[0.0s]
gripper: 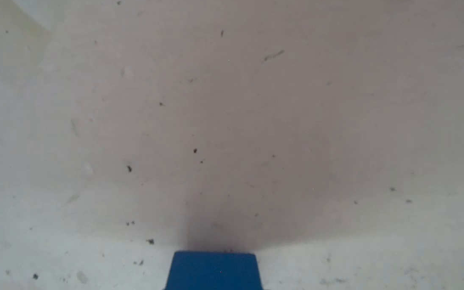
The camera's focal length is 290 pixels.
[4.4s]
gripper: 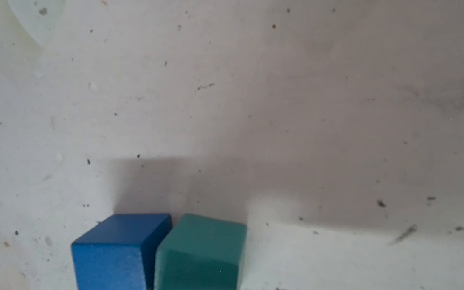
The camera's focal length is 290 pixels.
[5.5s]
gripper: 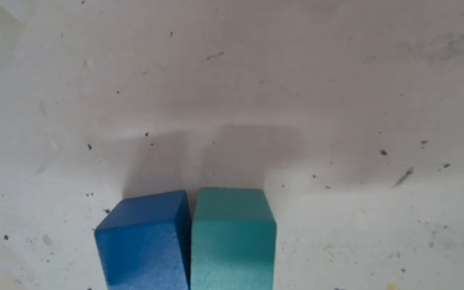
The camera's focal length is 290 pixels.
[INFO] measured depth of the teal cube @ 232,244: 10.0 cm
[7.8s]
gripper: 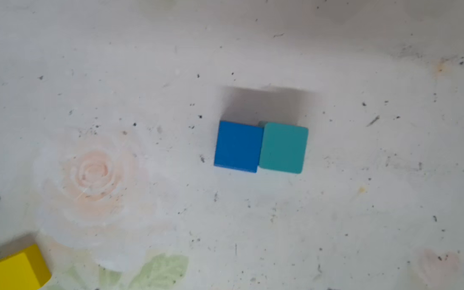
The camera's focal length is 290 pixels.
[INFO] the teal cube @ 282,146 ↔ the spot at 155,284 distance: 14.8 cm
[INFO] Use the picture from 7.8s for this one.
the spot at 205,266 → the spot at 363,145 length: 15.4 cm
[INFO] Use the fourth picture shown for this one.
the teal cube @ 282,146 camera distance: 19.4 cm
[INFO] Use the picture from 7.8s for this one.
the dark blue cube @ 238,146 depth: 19.3 cm
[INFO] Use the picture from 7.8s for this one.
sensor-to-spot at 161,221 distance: 22.6 cm
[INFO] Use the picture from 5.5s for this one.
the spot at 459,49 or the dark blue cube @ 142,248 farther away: the spot at 459,49
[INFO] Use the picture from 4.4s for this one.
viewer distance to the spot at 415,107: 10.8 cm
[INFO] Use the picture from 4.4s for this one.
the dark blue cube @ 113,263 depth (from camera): 10.3 cm
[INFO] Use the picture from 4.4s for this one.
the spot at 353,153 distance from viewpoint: 11.3 cm
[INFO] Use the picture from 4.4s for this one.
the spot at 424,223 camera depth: 11.3 cm
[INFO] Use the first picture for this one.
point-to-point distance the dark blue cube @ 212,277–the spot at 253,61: 6.9 cm
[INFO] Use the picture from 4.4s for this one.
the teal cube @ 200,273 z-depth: 9.7 cm
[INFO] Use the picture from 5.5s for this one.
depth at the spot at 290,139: 12.5 cm
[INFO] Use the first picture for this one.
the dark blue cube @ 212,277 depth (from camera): 9.2 cm
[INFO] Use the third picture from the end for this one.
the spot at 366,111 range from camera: 11.1 cm
